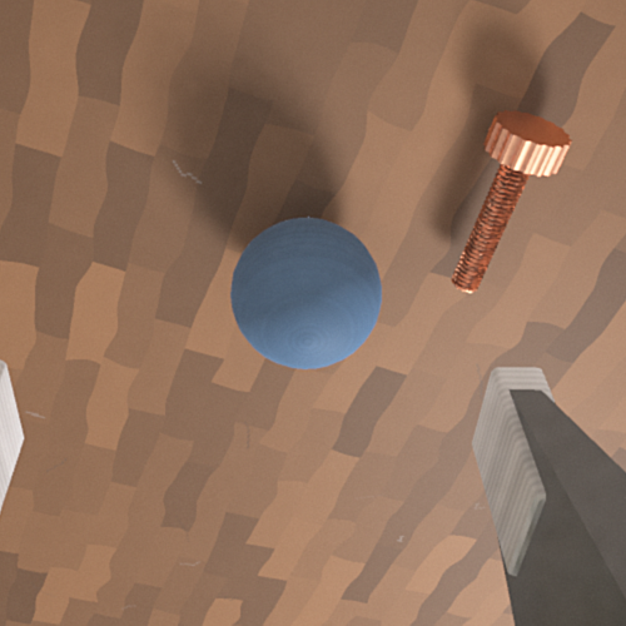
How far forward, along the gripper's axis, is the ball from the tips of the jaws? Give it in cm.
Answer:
5.7 cm.
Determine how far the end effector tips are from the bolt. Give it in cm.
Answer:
9.7 cm.
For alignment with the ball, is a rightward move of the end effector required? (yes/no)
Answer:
Yes.
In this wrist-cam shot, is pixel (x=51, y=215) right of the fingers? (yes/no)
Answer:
No.
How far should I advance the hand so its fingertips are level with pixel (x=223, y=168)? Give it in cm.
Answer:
9.3 cm.
